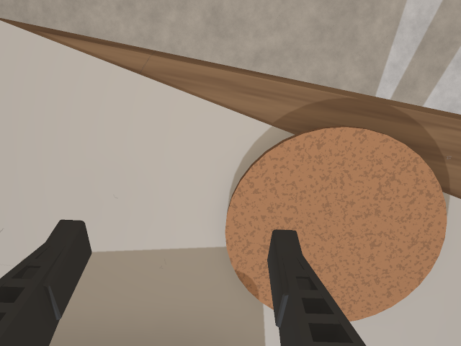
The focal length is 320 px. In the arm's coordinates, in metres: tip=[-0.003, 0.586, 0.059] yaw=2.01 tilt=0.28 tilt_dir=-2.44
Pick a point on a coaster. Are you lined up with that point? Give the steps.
Coaster: pixel (341, 216)
Going straight down, the gripper lands at: (194, 206)
Gap right in the image ≈ 0.065 m
Gap up in the image ≈ 0.002 m
Image right, in the arm's axes = (cos(yaw), sin(yaw)) = (cos(2.01), sin(2.01)) = (-0.425, 0.905)
Image up, in the arm's axes = (-sin(yaw), cos(yaw)) = (-0.905, -0.425)
Move = gap right × image right + gap up × image up = 0.065 × (-0.425, 0.905) + 0.002 × (-0.905, -0.425) = (-0.029, 0.058) m
New position = tip + move = (-0.003, 0.586) + (-0.029, 0.058) = (-0.032, 0.644) m
Length of the move = √((-0.029)² + 0.058²) = 0.065 m
Lined up (within 0.02 m)? 0.065 ≥ 0.02, so no
